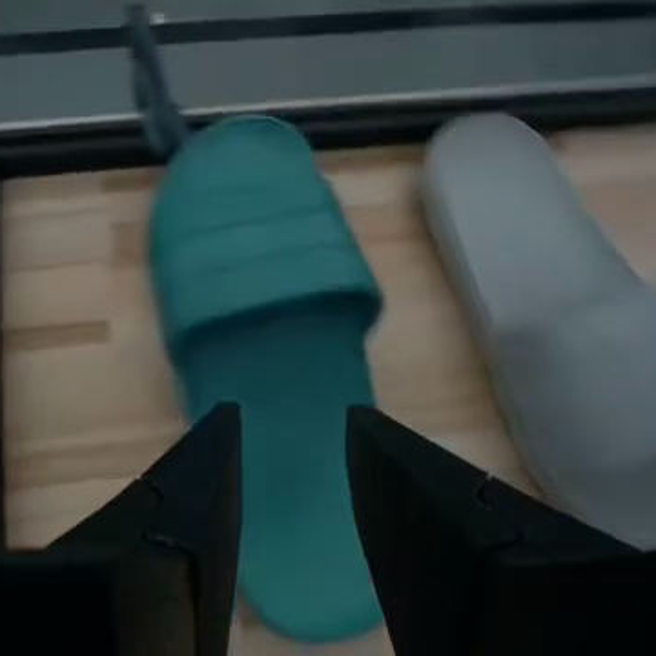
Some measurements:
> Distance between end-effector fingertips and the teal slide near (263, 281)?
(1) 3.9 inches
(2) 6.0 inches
(2) 6.0 inches
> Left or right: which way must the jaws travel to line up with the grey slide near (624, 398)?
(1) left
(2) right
(2) right
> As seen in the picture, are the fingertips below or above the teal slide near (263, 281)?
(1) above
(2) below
(2) below
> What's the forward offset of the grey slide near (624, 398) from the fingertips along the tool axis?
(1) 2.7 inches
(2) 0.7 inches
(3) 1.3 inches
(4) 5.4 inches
(4) 5.4 inches
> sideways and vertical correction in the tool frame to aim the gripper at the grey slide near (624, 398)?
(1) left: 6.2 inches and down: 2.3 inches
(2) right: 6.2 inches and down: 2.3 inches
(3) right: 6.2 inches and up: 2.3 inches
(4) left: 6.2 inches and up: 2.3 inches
(2) right: 6.2 inches and down: 2.3 inches
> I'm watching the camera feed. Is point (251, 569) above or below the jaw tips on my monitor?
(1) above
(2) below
(2) below
